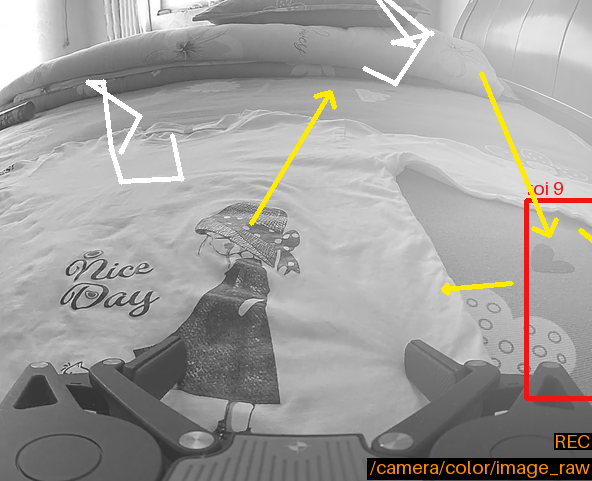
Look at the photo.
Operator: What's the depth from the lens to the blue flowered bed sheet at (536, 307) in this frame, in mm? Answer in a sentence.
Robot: It's 161 mm away.
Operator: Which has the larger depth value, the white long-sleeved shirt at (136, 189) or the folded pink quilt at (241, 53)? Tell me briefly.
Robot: The folded pink quilt, by depth.
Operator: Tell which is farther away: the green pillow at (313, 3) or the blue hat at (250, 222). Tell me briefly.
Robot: The green pillow, I'd say.
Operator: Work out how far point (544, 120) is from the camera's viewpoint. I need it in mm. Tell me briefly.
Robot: Maybe 648 mm.
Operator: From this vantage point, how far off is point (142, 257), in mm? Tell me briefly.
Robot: 202 mm from the camera.
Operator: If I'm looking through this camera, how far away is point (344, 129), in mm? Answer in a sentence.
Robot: It's about 404 mm away.
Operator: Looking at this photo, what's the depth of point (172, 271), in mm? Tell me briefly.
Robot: Depth: 192 mm.
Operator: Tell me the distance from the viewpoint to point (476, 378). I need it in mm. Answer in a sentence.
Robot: I'd estimate 77 mm.
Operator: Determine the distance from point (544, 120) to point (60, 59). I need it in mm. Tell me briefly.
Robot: 1549 mm
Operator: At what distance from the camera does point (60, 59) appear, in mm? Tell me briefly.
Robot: Estimated at 879 mm.
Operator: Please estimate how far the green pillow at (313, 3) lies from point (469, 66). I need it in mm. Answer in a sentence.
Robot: They're about 486 mm apart.
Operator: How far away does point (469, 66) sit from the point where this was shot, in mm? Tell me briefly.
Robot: Roughly 778 mm from the viewpoint.
